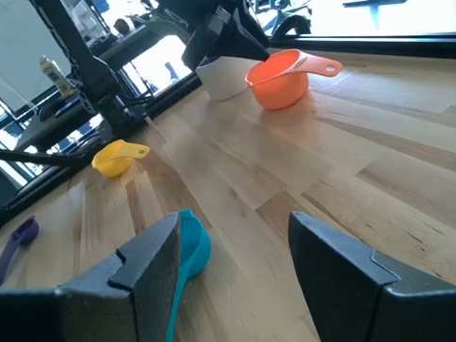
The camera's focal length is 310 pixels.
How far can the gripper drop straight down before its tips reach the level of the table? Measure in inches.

I'd estimate 5.4 inches.

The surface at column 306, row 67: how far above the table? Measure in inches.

It's 1.9 inches up.

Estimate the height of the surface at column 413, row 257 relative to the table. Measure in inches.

Its height is 0.0 inches.

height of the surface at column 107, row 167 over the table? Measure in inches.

It's 1.0 inches up.

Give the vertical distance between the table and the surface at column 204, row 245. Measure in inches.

It's 1.0 inches up.

